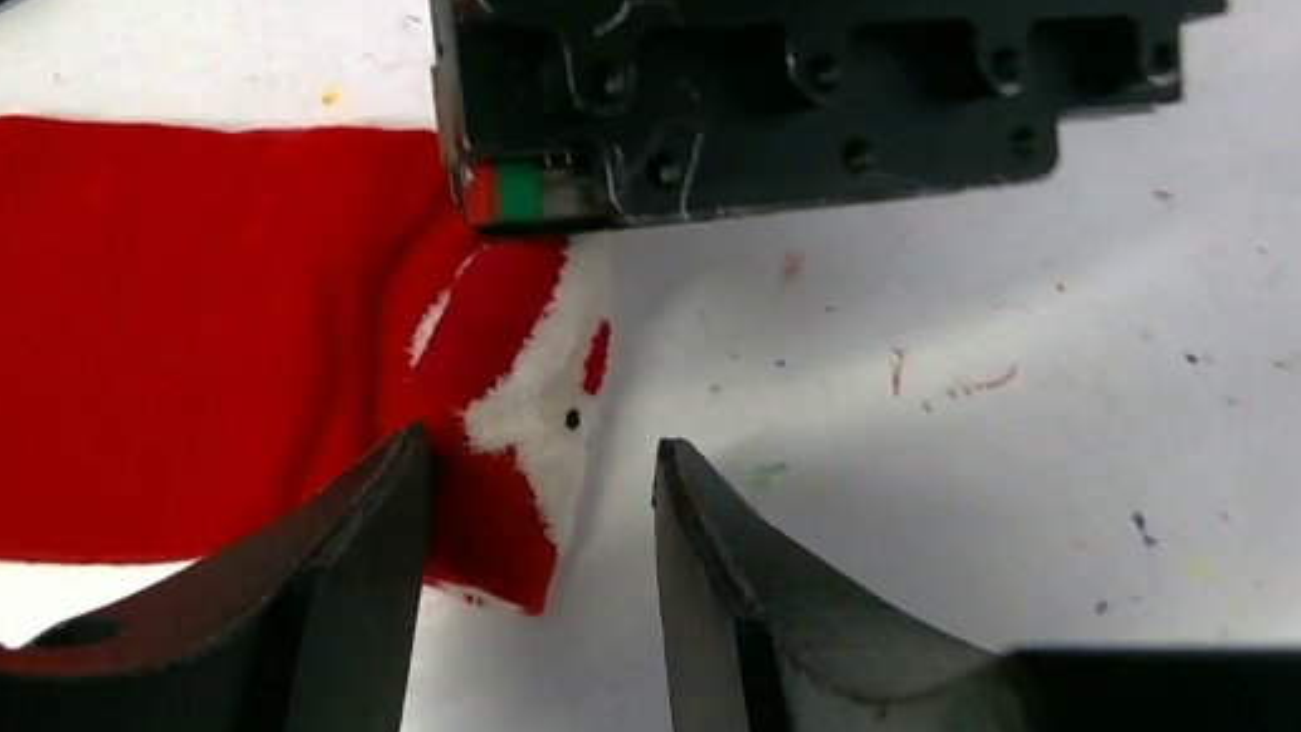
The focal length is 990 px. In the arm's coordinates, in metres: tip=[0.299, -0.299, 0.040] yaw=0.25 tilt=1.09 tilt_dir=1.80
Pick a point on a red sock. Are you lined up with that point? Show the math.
Red sock: pixel (71, 340)
Going straight down, the gripper lands at: (541, 459)
Gap right in the image ~ -0.084 m
Gap up in the image ~ 0.022 m
Image right, in the arm's axes = (cos(yaw), sin(yaw)) = (cos(0.25), sin(0.25)) = (0.969, 0.247)
Image up, in the arm's axes = (-sin(yaw), cos(yaw)) = (-0.247, 0.969)
Move = gap right * image right + gap up * image up = -0.084 * (0.969, 0.247) + 0.022 * (-0.247, 0.969) = (-0.087, 0.001) m
New position = tip + move = (0.299, -0.299) + (-0.087, 0.001) = (0.212, -0.298) m
Length of the move = sqrt((-0.087)**2 + 0.001**2) = 0.087 m
Lined up (within 0.02 m)? 0.087 >= 0.02, so no
